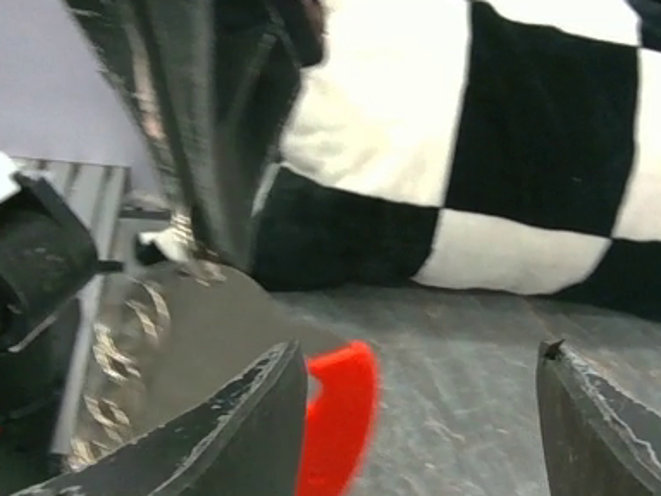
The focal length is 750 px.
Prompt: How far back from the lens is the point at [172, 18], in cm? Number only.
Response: 20.5

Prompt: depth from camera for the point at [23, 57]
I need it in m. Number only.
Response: 0.704

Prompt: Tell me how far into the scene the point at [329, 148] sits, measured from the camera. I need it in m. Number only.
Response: 0.571

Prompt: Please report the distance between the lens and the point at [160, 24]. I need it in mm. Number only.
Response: 206

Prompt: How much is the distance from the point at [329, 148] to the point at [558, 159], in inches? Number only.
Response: 6.9

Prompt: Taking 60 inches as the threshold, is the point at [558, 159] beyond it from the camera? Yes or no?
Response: no

